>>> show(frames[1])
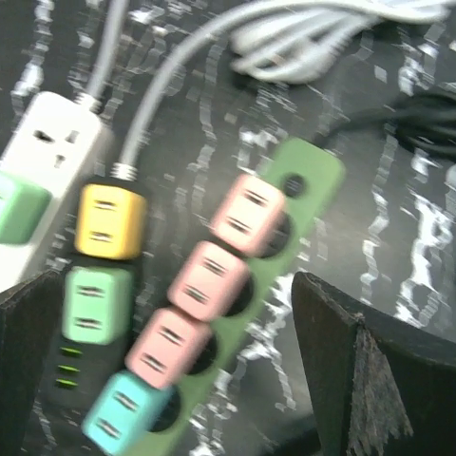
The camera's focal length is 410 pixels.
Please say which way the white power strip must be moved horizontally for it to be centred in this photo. Right.
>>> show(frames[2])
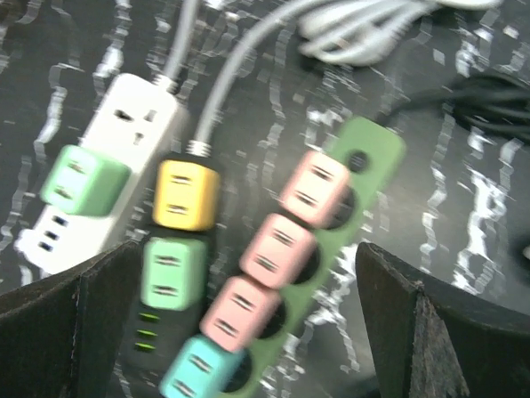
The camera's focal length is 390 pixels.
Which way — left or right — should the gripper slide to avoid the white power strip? Right.
